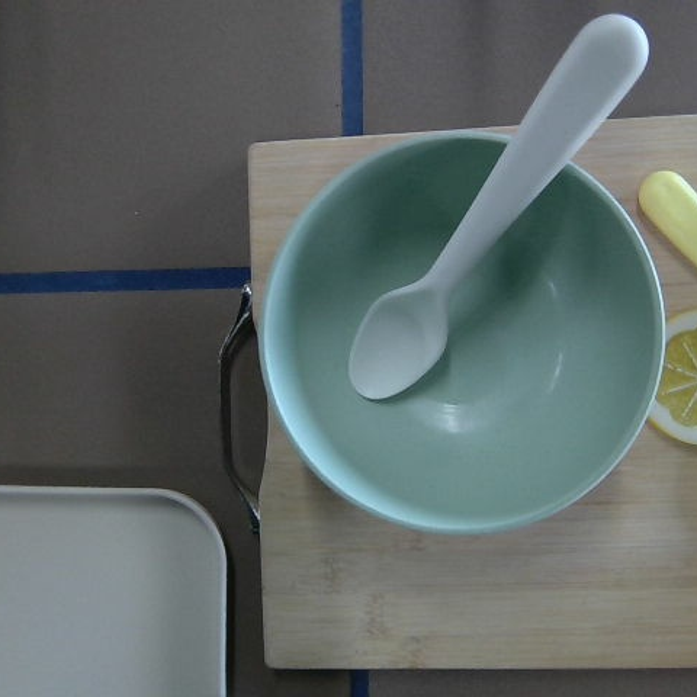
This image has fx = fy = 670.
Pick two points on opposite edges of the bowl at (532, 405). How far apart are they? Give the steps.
Physical size ≈ 13.5 cm
Edges: (275, 261), (649, 409)
Size in the image = √((649 − 275)² + (409 − 261)²) = 402 px
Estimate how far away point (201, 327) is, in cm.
32.3
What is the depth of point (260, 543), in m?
0.306
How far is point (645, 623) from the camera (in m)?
0.293
